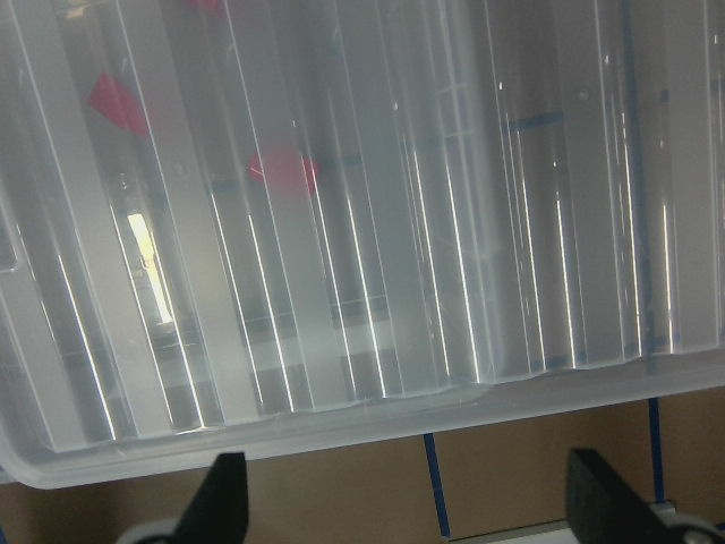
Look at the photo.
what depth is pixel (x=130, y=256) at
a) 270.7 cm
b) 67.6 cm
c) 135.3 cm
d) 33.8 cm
d
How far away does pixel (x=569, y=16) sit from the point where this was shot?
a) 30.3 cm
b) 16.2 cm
a
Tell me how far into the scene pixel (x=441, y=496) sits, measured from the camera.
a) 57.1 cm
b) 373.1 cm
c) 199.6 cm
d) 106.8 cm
a
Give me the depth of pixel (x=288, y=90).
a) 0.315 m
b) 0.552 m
a
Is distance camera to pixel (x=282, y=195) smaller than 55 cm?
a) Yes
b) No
a
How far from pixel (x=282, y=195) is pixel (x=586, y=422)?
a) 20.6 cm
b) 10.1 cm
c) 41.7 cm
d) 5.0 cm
c
